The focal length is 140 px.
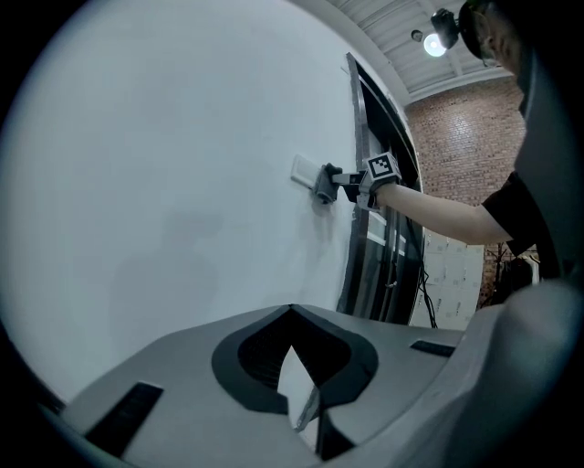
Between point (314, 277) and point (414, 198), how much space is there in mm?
338

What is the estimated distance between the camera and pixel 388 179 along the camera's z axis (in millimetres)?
281

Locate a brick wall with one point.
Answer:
(466,137)

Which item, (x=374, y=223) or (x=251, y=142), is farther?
(x=374, y=223)

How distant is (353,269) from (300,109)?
59.7cm

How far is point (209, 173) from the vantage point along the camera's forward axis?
0.255 meters

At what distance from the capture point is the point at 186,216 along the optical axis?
23.3 centimetres

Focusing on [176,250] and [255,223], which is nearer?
[176,250]

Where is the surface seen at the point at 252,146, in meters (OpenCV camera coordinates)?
(-0.097, -0.208, 0.305)

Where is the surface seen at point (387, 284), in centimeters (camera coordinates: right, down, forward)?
(82.6, 46.6, 100.2)

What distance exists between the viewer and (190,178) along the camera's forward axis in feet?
0.768

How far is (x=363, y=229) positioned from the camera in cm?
49.1

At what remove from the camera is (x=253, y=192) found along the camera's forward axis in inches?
12.10

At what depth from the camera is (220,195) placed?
26.8 centimetres

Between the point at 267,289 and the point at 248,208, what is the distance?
197 mm

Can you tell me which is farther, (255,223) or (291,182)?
(291,182)

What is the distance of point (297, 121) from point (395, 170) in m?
0.333

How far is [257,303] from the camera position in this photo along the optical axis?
304mm
